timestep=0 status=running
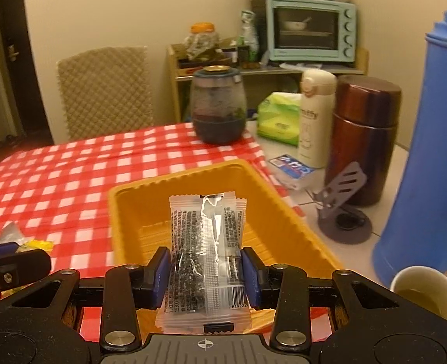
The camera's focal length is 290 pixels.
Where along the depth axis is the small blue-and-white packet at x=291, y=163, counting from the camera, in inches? 20.2
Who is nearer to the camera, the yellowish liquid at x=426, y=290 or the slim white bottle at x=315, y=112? yellowish liquid
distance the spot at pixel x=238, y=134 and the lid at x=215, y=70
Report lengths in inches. 6.0
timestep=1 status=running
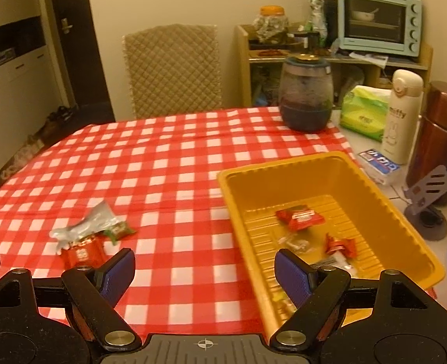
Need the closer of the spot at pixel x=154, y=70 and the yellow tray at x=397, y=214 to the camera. yellow tray at x=397, y=214
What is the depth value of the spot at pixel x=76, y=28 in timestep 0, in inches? 46.8
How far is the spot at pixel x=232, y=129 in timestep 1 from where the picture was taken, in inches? 26.4
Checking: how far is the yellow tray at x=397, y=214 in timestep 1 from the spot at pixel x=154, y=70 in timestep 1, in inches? 46.0
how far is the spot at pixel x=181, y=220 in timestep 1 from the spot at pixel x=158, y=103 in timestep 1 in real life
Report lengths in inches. 38.6
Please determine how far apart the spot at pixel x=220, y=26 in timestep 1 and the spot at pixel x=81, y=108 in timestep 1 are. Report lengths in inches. 94.5
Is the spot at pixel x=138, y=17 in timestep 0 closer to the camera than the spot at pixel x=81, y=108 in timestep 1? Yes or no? yes
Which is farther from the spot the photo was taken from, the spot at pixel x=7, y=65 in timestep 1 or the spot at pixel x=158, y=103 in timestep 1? spot at pixel x=7, y=65 in timestep 1
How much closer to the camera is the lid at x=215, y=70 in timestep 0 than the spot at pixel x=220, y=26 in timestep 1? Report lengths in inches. 28.2
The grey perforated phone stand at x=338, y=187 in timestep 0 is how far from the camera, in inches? 15.5
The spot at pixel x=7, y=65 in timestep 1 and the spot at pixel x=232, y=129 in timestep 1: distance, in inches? 96.9
